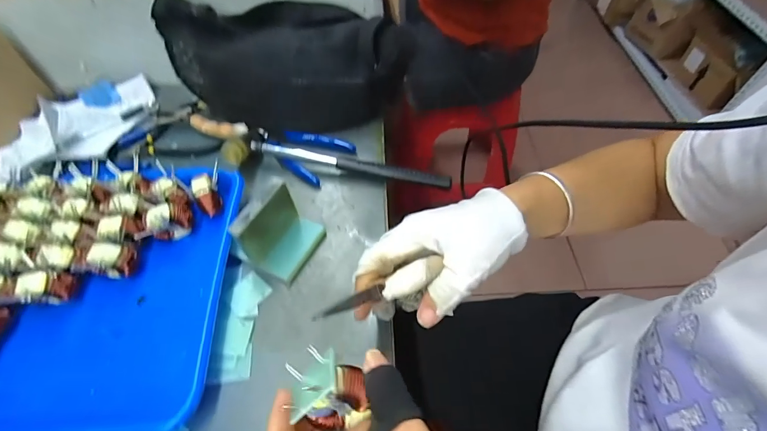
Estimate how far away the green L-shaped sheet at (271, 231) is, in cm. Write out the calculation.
Opposite edges: (288, 188), (237, 256)
Real span across the line of sight ≈ 7.7 cm
Apparent span = √((288 − 237)² + (256 − 188)²) = 85 px
Focal length ≈ 360 px
Depth = focal length × real span ÷ apparent span = 360 × 7.7 ÷ 85 = 32.6 cm
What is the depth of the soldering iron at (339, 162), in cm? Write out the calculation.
Opposite edges: (251, 143), (451, 183)
Real span across the line of sight ≈ 22.7 cm
Apparent span = √((451 − 251)² + (183 − 143)²) = 204 px
Depth = focal length × real span ÷ apparent span = 360 × 22.7 ÷ 204 = 40.1 cm
